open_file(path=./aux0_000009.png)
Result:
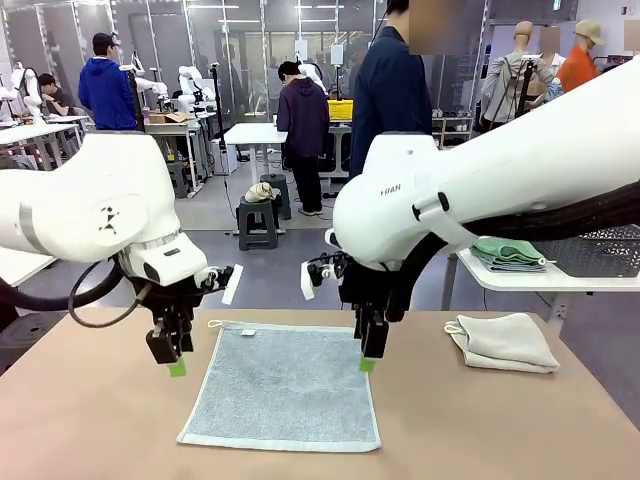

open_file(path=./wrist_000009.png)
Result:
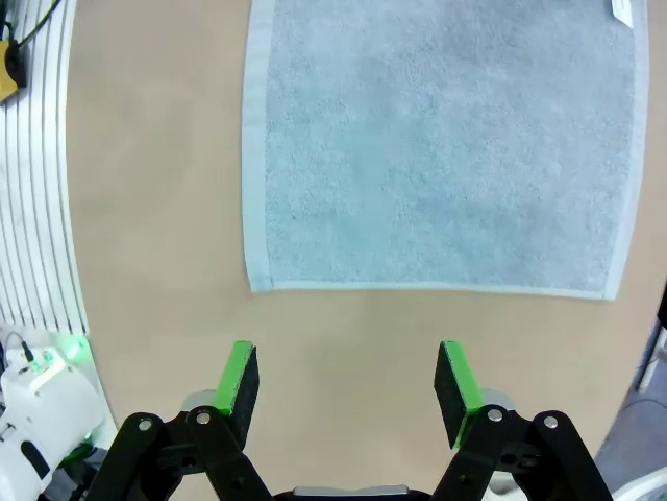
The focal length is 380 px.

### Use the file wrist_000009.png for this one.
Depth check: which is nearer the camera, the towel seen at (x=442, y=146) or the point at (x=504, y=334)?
towel seen at (x=442, y=146)

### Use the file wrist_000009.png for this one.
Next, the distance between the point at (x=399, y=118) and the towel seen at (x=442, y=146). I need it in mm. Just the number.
38

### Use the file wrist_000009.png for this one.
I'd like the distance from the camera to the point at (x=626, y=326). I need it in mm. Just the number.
308

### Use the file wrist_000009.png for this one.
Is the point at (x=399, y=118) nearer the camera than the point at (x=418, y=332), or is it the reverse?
point at (x=399, y=118)

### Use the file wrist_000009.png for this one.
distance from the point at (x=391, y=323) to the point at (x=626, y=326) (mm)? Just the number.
260

